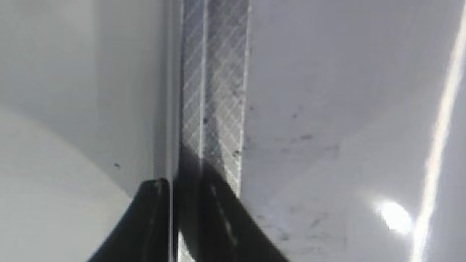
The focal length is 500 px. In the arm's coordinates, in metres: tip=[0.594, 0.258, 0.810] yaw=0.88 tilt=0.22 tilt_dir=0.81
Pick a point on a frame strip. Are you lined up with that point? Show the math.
Frame strip: pixel (218, 11)
Going straight down, the gripper lands at: (184, 215)
Error right in the image ≈ 0.007 m
Error up in the image ≈ 0.049 m
Image right, in the arm's axes = (cos(yaw), sin(yaw)) = (cos(0.88), sin(0.88)) = (0.637, 0.771)
Image up, in the arm's axes = (-sin(yaw), cos(yaw)) = (-0.771, 0.637)
Move = error right × image right + error up × image up = 0.007 × (0.637, 0.771) + 0.049 × (-0.771, 0.637) = (-0.033, 0.037) m
Target = tip + move = (0.594, 0.258) + (-0.033, 0.037) = (0.561, 0.295) m
Distance to move = √((-0.033)² + 0.037²) = 0.050 m
Lined up (within 0.02 m)? 0.050 ≥ 0.02, so no
